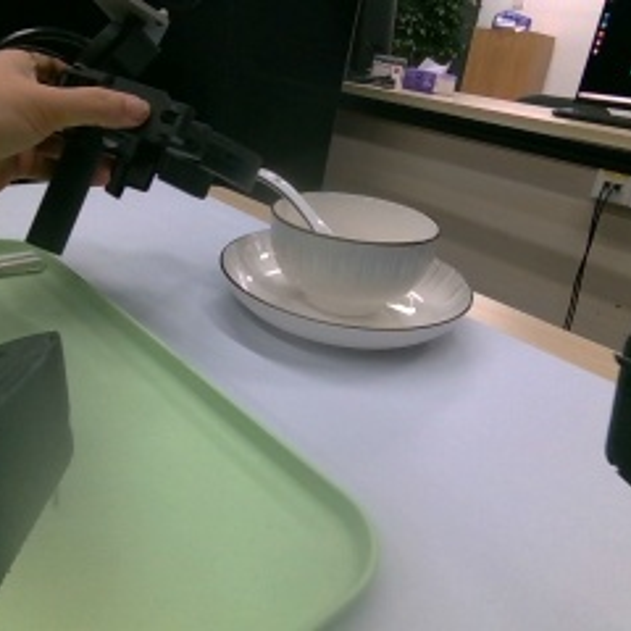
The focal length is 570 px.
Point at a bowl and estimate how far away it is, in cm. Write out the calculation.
Location: (353, 269)
Edges: (274, 253), (435, 253)
Apparent size = 435 - 274 = 161 px
True size ≈ 10.2 cm
Distance = focal length · true size / apparent size = 570 · 10.2 / 161 = 36.1 cm
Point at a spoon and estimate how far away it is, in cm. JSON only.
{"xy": [264, 177], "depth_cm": 39.9}
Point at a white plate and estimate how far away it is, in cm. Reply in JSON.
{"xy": [400, 332], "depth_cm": 34.5}
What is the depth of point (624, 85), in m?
1.56
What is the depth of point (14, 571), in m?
0.20
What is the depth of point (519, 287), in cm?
153.4
